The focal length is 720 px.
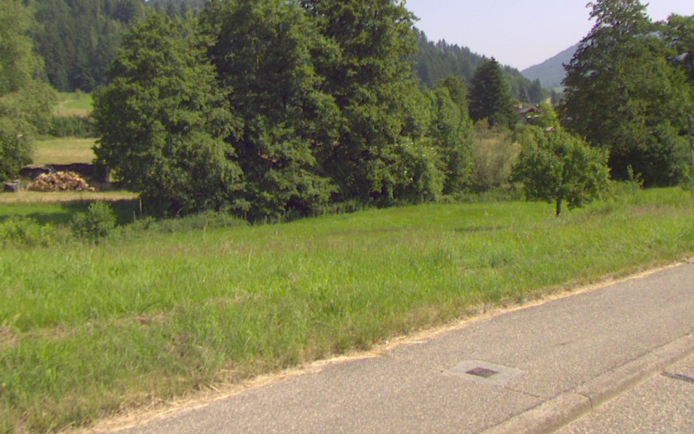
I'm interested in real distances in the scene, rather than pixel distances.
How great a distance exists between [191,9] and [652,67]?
4187cm

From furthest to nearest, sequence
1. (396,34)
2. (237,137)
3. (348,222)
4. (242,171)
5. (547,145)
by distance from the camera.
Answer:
(396,34) > (237,137) > (242,171) > (348,222) > (547,145)

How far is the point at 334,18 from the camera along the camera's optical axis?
55.7 m

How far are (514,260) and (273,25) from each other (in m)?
45.8

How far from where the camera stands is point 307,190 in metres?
51.0

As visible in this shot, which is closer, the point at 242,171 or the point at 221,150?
the point at 221,150

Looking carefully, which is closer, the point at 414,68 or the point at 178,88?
the point at 178,88

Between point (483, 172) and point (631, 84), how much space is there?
646 inches

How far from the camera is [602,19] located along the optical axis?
66788 millimetres

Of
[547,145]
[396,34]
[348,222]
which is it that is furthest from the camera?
[396,34]

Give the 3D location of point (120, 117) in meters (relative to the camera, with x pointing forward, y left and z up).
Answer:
(46.45, 15.19, 6.35)

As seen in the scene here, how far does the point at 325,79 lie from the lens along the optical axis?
177 feet

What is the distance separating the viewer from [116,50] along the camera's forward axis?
151 ft

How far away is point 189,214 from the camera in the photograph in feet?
161

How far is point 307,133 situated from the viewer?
5286 centimetres

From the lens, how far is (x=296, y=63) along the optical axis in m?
50.6

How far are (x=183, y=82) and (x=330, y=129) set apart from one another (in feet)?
37.5

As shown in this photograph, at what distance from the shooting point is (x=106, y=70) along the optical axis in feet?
157

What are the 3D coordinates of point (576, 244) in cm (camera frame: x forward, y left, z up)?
(1045, -309, -34)

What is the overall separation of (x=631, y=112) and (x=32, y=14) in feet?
181

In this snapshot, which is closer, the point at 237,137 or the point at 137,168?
the point at 137,168

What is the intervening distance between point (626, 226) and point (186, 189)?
3937cm

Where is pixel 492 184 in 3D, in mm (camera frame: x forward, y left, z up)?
(61121, -11731, 2652)
